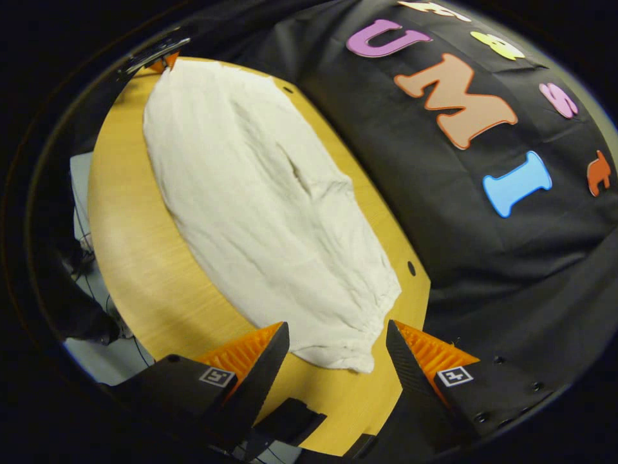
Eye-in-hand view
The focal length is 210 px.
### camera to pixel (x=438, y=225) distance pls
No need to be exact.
621 mm

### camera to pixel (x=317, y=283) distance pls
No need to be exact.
254 mm

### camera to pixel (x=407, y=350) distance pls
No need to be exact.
93 mm

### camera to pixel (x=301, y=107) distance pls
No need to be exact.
677 mm

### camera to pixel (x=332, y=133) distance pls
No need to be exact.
745 mm

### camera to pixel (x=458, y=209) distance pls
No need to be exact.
559 mm

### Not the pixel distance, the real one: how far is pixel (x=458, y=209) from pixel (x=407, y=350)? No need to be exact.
663 mm

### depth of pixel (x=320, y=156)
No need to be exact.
493 mm

